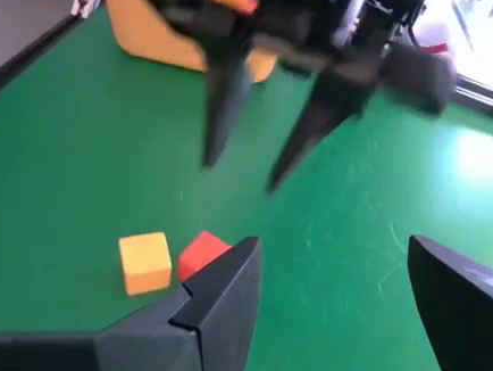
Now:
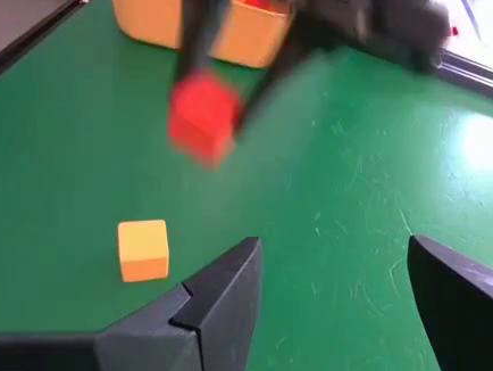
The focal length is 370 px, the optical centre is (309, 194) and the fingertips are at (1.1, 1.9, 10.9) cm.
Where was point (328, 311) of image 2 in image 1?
[319, 322]
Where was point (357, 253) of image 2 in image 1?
[346, 265]
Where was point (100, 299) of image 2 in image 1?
[100, 306]
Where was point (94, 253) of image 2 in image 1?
[95, 262]
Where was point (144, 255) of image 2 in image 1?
[148, 267]
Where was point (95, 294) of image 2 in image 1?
[95, 301]
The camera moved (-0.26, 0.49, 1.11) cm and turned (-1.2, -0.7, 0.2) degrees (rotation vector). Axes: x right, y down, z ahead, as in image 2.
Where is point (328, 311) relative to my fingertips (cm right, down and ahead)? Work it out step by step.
Same point in image 1: (319, 322)
Lens distortion: small
Without the rotation = (319, 322) rotated by (1.2, 0.7, -0.2) degrees = (324, 313)
Shift in x = 324 - 328 = -4 px, too small to triangulate
Depth ≈ 28.0 cm
Right of the camera = (x - centre x) · depth / focal length = (328 - 309) · 28.0 / 370 = 1.4 cm
Down from the camera = (y - centre y) · depth / focal length = (311 - 194) · 28.0 / 370 = 8.9 cm
Offset = (right, down, depth) - fingertips = (1.4, 8.9, 28.0) - (1.1, 1.9, 10.9) = (0.3, 7.0, 17.1) cm
Is that point where the fingertips would close? no
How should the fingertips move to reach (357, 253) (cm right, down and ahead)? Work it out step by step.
Same point in image 1: (346, 265)
Lens distortion: small
Without the rotation = (346, 265) rotated by (1.2, 0.7, -0.2) degrees = (351, 257)
Shift in x = 351 - 357 = -6 px, too small to triangulate
Depth ≈ 32.3 cm
Right of the camera = (x - centre x) · depth / focal length = (357 - 309) · 32.3 / 370 = 4.2 cm
Down from the camera = (y - centre y) · depth / focal length = (253 - 194) · 32.3 / 370 = 5.2 cm
Offset = (right, down, depth) - fingertips = (4.2, 5.2, 32.3) - (1.1, 1.9, 10.9) = (3.1, 3.3, 21.4) cm
Is that point where the fingertips would close? no
